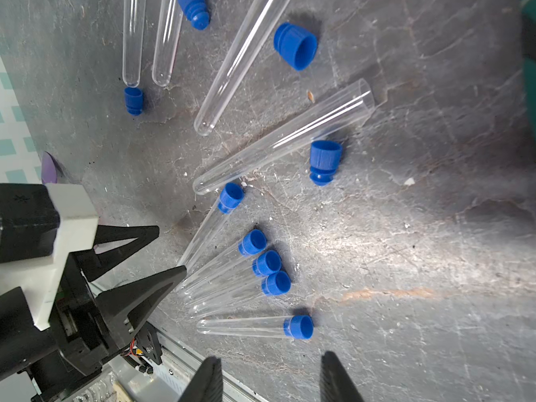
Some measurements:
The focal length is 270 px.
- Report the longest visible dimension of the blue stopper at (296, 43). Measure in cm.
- 2.2cm
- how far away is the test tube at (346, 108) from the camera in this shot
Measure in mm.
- 136mm
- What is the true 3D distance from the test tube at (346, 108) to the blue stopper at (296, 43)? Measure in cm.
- 3.8cm
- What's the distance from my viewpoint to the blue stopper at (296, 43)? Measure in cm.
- 12.8cm
